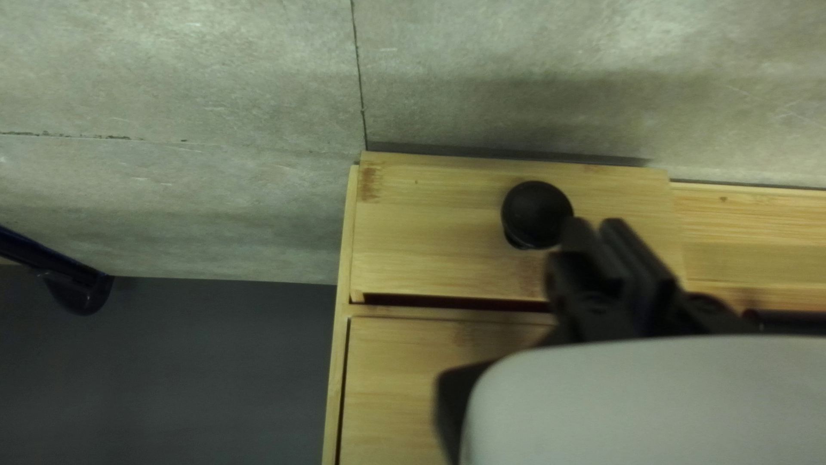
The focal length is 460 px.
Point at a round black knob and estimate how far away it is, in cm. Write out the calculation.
Position in the image: (537, 213)
Edge pixels: (500, 215), (573, 215)
Size in pixels = 573 - 500 = 73 px
Real size: about 3.1 cm
Depth = focal length * real size / size in pixels = 460 * 3.1 / 73 = 19.5 cm
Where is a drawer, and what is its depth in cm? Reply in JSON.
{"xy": [430, 233], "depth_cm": 21.9}
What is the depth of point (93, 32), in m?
0.168
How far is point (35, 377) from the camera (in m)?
0.515
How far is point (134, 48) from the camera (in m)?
0.175
